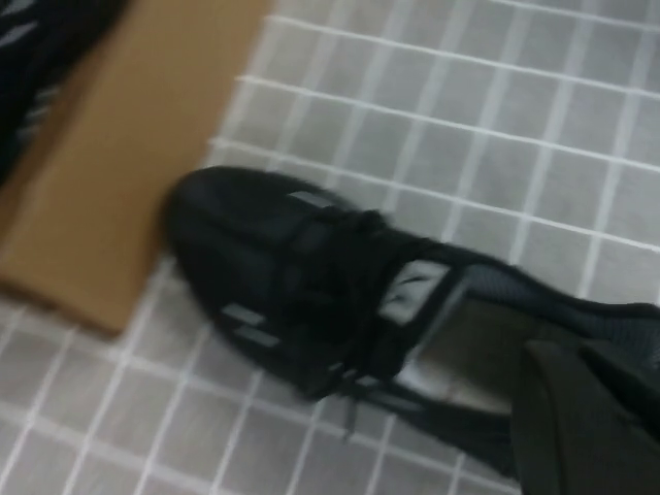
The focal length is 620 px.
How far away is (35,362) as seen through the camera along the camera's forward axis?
38.0 centimetres

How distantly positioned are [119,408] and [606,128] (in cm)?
32.1

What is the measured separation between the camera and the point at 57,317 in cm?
38.7

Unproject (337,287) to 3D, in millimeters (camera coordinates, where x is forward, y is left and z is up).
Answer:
(296, -6, -15)

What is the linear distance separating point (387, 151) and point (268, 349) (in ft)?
0.465

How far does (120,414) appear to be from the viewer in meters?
0.360

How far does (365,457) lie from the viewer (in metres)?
0.328

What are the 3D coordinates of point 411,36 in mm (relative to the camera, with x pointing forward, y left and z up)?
(398, -55, 140)

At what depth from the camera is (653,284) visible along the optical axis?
327 millimetres

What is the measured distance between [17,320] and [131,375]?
0.288 ft

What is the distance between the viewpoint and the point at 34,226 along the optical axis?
287mm

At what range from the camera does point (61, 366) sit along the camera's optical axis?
376 millimetres

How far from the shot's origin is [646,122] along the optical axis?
0.352m

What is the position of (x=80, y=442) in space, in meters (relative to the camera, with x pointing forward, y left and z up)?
(0.359, 0.140, -0.107)

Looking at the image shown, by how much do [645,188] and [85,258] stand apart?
0.987 feet

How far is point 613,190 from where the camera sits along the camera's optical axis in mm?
345

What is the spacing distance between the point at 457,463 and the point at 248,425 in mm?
114

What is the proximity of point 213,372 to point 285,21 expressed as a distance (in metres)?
0.237
